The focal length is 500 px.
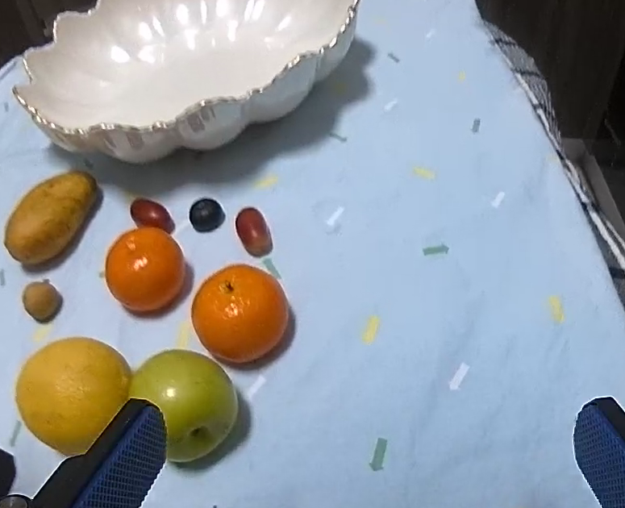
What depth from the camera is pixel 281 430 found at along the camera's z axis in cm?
21.8

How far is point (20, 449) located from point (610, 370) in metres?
0.306

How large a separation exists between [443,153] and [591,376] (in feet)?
0.556

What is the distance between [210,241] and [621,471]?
25.4 cm

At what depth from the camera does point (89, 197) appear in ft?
1.026

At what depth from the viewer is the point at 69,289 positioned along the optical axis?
284 mm

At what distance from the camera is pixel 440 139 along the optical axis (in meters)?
0.320

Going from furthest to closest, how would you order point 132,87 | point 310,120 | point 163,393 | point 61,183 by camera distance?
point 132,87
point 310,120
point 61,183
point 163,393

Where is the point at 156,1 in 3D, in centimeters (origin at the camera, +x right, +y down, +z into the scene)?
(-16.2, -25.1, 43.8)

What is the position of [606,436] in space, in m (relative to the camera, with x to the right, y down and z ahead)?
(0.060, 0.038, 0.085)

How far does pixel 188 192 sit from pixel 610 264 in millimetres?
266

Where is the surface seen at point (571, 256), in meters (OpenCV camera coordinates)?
(0.141, 0.001, 0.248)

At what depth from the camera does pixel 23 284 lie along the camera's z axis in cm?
29.1

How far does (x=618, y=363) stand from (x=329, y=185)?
196 mm

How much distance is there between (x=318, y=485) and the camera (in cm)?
20.0

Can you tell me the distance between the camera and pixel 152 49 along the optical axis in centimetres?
43.8

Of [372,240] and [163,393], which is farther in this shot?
[372,240]

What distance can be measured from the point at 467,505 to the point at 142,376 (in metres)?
0.148

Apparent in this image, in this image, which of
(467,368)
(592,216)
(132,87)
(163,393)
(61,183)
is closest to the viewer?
(163,393)

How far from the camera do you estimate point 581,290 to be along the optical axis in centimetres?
23.4

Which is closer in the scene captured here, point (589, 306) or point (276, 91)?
point (589, 306)

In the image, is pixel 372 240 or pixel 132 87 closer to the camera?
pixel 372 240

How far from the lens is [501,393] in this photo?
0.698 ft
